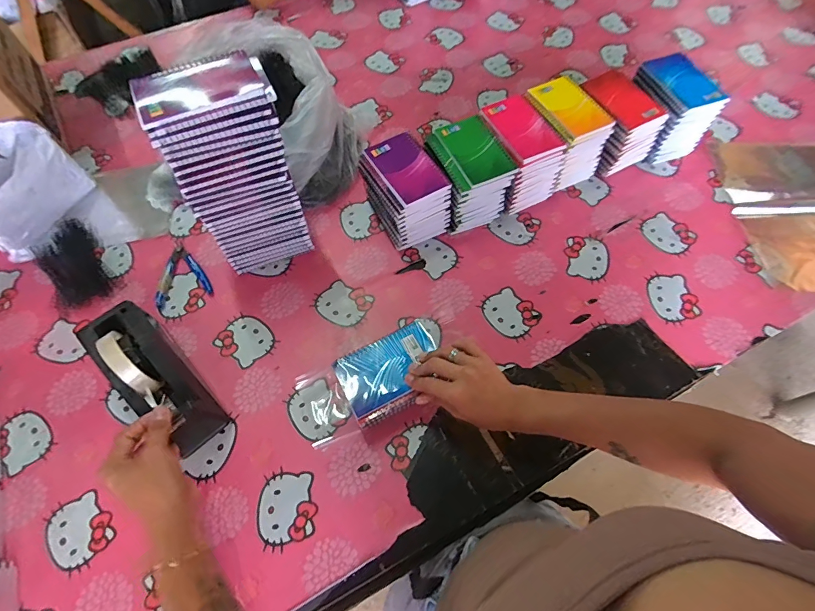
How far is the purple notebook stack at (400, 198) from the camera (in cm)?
67.2
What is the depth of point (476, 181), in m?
0.639
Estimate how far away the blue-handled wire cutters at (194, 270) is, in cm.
67.6
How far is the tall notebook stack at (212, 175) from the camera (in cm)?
58.9
